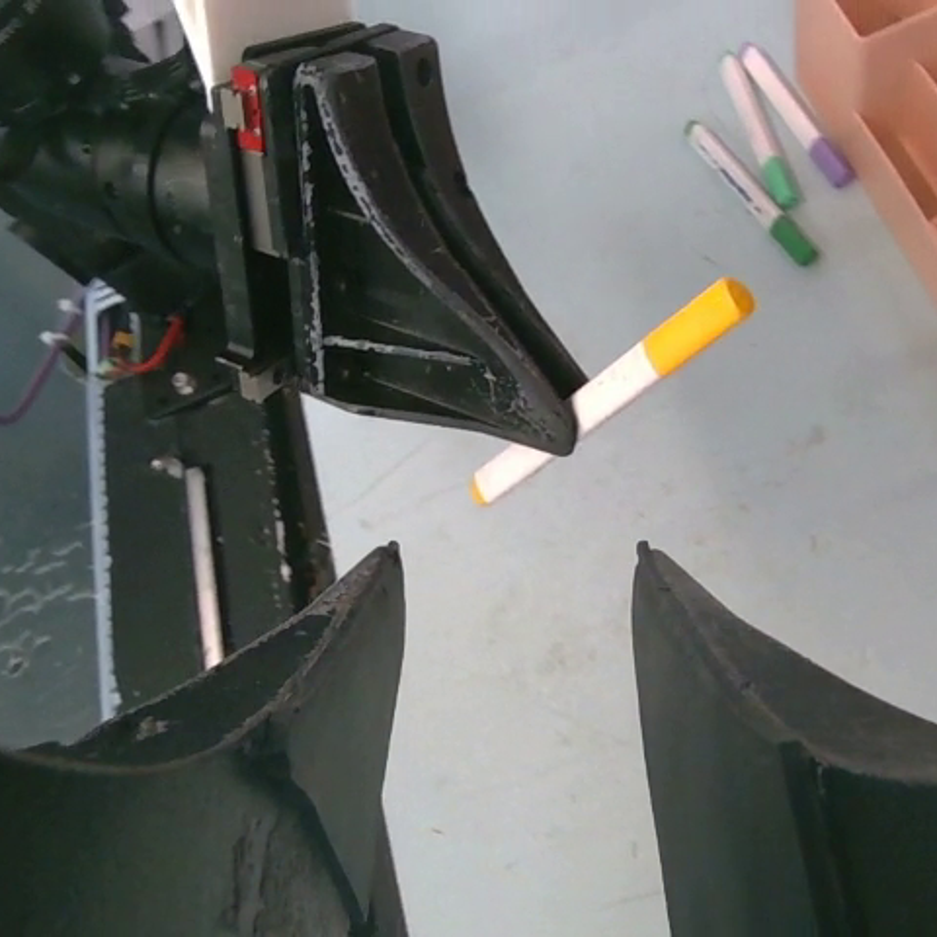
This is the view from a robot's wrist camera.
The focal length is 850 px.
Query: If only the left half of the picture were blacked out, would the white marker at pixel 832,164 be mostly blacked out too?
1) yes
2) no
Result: 2
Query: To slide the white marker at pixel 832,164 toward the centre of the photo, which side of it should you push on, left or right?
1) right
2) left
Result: 1
